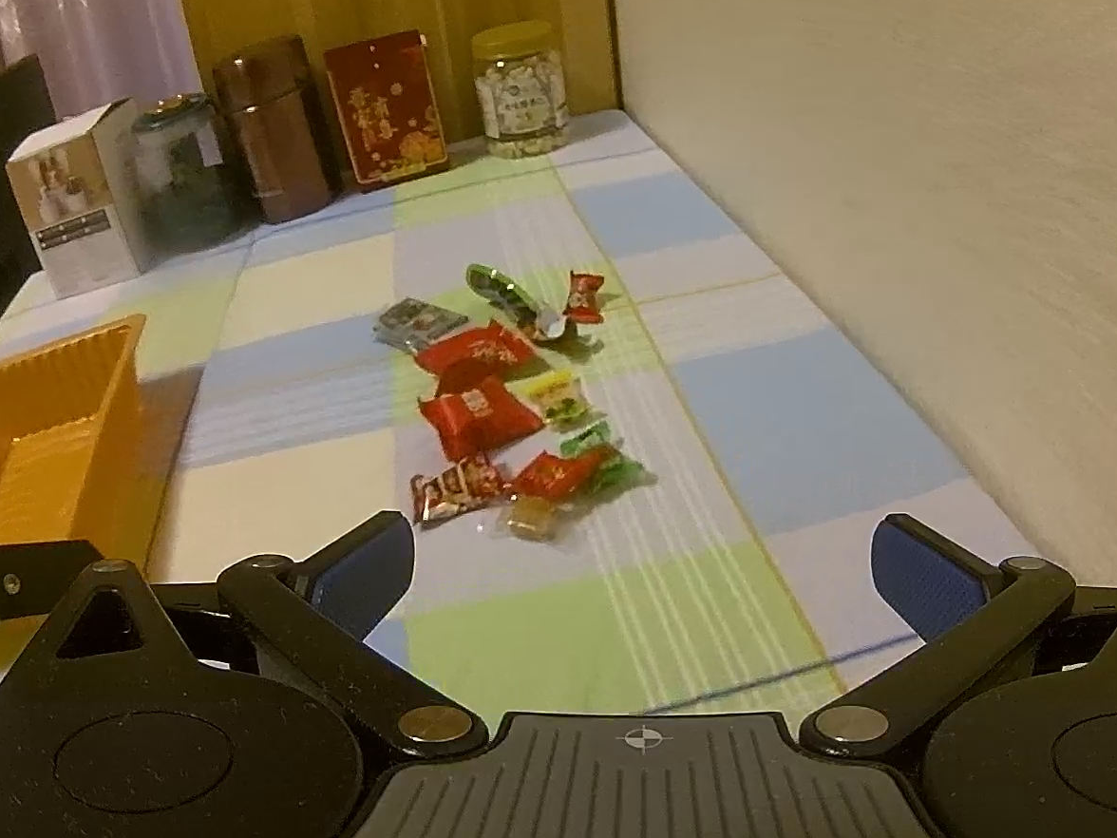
Q1. If only a small saucer is free to put one down on, which would fit on it more easily, the brown canister or the red candy at (482, 418)?
[A] the brown canister
[B] the red candy
A1. [B] the red candy

Q2. Printing this photo line by line beginning at the top, would the brown canister start printing earlier than the red candy at (482, 418)?
[A] yes
[B] no
A2. [A] yes

Q3. Compared with panning right, does panning the camera left carry less or more chance of the orange plastic tray at (34, 444) blocking the middle of the view?
[A] more
[B] less
A3. [A] more

Q4. Of the two ends of the x-interval covering the red candy at (482, 418) and the brown canister, which, right or left, is set by the brown canister?
[A] right
[B] left
A4. [B] left

Q5. To slide the brown canister away from the red candy at (482, 418), which way should I push it, right or left, from the camera's view?
[A] right
[B] left
A5. [B] left

Q6. If a sorter got both items wrong, which would it have put in the 'large' bin: the brown canister or the red candy at (482, 418)?
[A] the brown canister
[B] the red candy
A6. [B] the red candy

